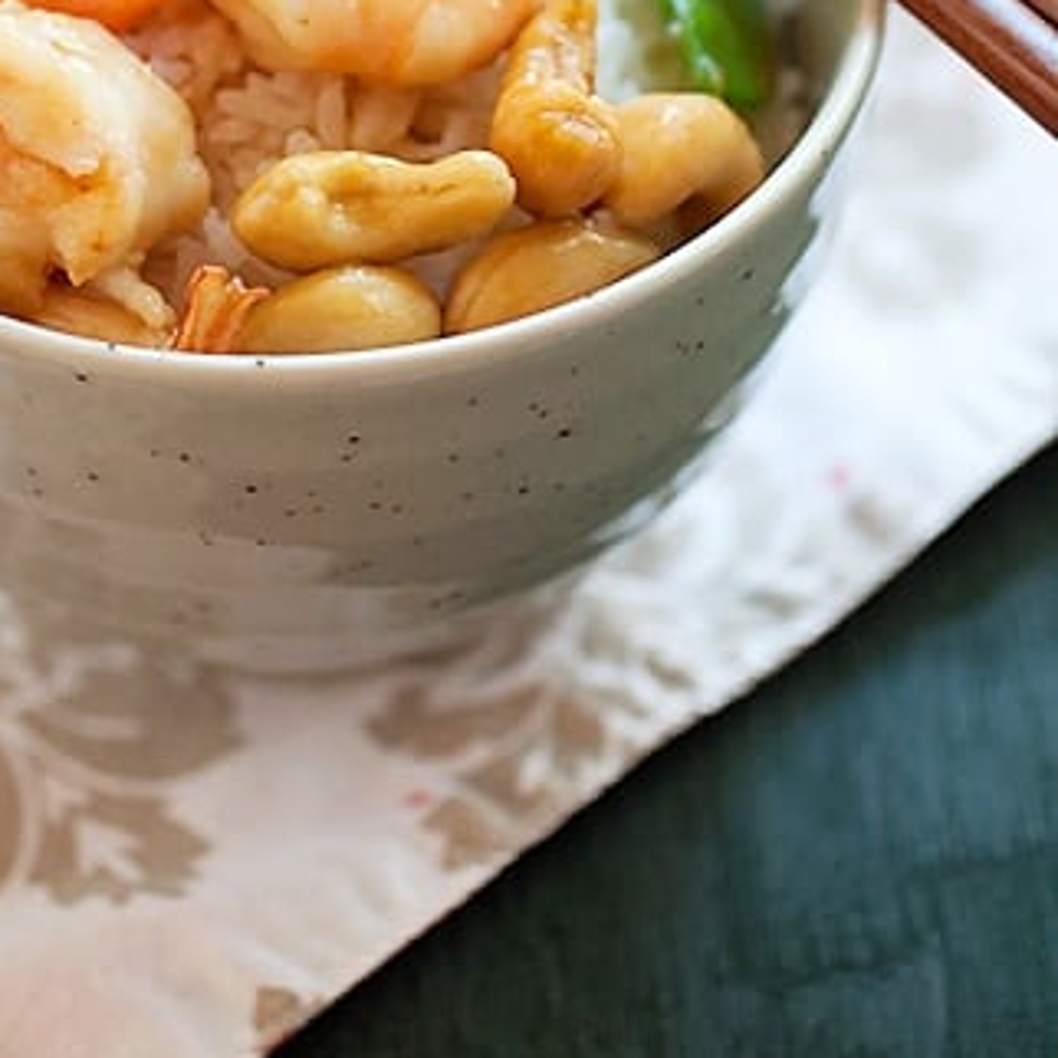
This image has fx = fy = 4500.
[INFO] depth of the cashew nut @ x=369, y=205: 413 millimetres
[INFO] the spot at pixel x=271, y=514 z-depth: 413 millimetres
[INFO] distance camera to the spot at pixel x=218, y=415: 403 millimetres
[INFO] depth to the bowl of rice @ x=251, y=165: 431 millimetres
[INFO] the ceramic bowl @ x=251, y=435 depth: 405 millimetres
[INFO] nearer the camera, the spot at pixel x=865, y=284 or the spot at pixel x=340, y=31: the spot at pixel x=340, y=31
